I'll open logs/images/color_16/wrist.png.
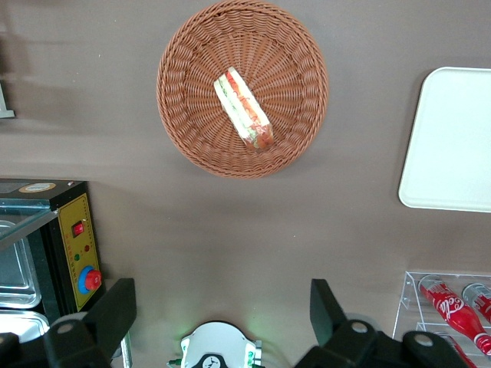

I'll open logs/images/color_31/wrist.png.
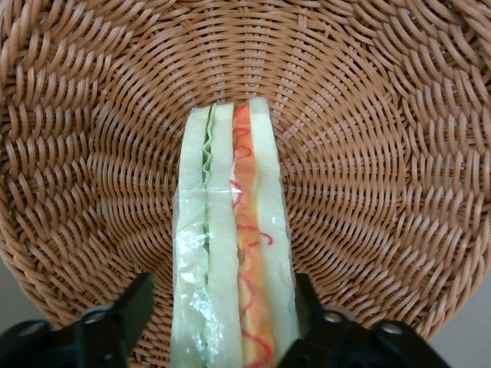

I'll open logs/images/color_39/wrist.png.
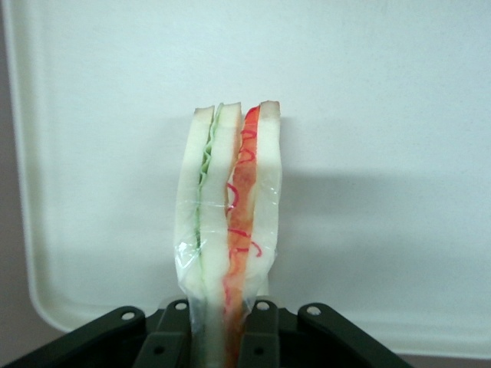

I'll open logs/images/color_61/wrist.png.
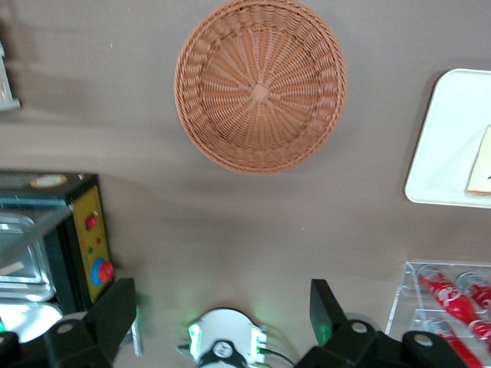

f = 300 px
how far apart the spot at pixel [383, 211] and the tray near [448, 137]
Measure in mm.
192 mm
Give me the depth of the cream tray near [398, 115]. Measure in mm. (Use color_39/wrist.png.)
207 mm
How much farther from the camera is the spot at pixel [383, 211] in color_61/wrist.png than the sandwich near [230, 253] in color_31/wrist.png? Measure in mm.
521 mm
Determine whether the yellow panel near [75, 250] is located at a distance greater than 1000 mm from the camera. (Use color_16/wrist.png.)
nope
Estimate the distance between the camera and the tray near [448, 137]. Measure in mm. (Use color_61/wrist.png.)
582 mm
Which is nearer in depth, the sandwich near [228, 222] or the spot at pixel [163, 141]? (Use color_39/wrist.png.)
the sandwich near [228, 222]
